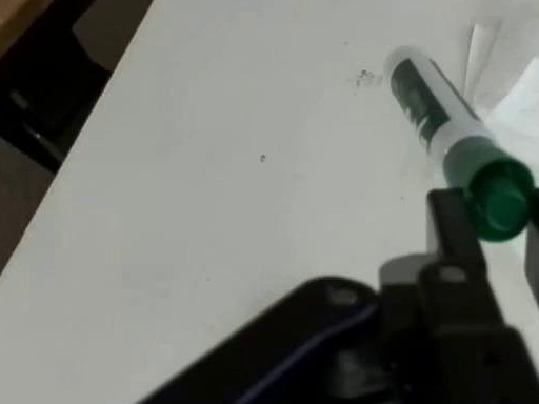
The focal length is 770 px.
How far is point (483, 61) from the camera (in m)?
0.374
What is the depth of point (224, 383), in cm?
9.9
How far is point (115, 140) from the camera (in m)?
0.353
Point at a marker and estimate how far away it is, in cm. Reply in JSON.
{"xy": [496, 183], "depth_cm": 16.9}
